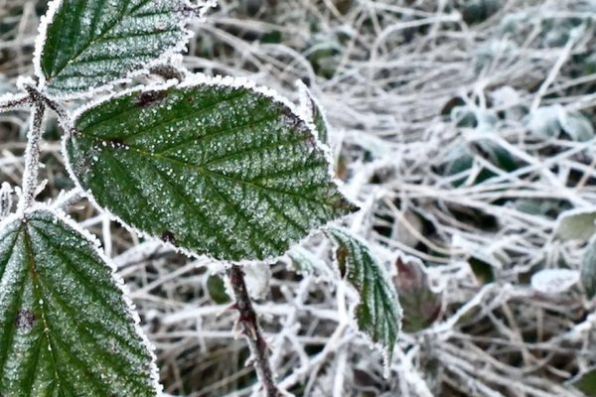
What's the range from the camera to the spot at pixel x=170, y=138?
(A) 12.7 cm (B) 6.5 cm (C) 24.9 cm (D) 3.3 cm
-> C
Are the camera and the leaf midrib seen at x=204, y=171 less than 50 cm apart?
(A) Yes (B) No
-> A
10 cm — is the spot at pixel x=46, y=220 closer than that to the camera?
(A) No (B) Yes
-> A
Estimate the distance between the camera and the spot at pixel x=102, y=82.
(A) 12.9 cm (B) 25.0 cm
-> B
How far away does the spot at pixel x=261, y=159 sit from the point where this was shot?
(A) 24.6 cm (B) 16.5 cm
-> A
